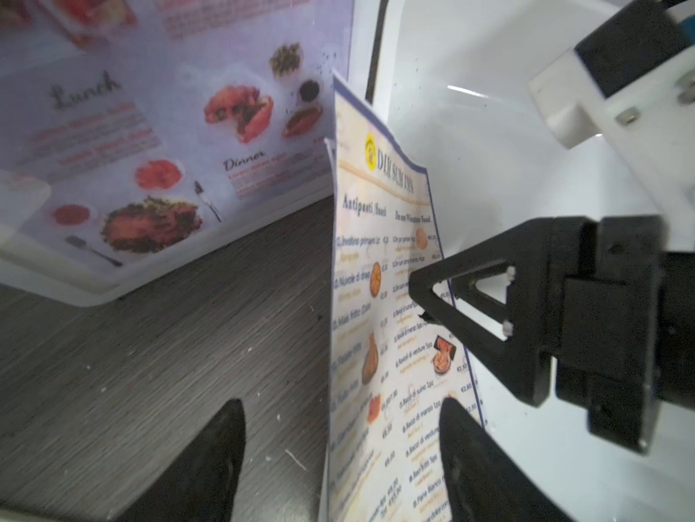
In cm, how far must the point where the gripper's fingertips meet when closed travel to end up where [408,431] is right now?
8.3

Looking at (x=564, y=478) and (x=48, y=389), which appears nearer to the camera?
(x=48, y=389)

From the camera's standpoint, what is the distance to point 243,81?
98mm

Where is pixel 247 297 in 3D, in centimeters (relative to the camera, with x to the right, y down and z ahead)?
(-6.1, 2.0, 17.6)

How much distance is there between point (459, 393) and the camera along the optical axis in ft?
0.63

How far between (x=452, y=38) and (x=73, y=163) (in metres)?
0.21

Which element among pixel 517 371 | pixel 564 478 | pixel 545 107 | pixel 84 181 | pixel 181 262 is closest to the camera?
pixel 84 181

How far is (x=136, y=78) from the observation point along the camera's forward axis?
3.07 inches

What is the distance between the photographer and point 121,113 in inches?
3.25

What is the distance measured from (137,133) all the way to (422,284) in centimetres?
13.4

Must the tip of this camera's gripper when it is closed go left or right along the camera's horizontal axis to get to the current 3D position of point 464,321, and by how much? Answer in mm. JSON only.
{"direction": "right", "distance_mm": 55}

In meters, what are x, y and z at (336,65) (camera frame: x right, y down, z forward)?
(-0.005, -0.076, 0.117)

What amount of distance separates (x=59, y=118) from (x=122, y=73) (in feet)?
0.07

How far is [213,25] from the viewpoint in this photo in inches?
3.12

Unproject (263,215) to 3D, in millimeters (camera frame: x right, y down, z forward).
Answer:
(-50, -26, 170)

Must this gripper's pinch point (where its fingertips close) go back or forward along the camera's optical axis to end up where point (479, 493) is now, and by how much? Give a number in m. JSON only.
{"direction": "back", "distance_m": 0.024}

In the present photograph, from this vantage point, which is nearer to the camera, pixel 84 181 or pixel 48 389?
pixel 84 181

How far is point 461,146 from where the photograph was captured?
8.66 inches

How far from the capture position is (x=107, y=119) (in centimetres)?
8.2

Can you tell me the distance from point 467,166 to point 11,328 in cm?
29.3

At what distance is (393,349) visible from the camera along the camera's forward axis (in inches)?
5.94

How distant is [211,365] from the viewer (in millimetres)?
168

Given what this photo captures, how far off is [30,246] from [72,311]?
0.08 m

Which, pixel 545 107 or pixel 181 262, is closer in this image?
pixel 545 107

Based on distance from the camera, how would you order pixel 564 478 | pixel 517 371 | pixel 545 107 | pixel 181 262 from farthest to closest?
pixel 564 478 > pixel 181 262 > pixel 545 107 > pixel 517 371

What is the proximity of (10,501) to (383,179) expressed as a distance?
23.1 centimetres

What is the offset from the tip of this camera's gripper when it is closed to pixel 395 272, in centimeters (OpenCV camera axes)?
(2.7, -4.2, 4.9)
